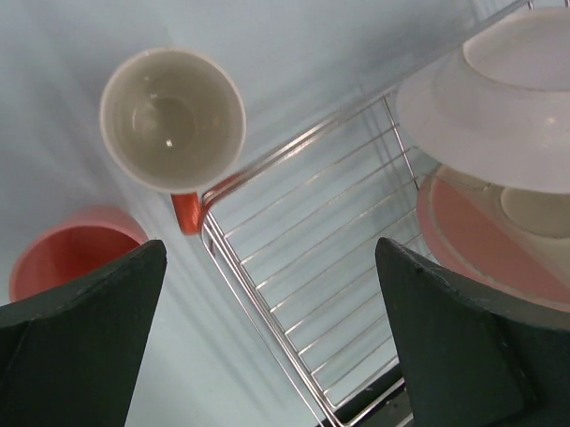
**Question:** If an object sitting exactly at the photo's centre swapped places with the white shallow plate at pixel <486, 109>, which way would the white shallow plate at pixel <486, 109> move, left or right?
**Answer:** left

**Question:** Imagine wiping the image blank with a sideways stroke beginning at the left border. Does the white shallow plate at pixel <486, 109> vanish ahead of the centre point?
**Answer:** no

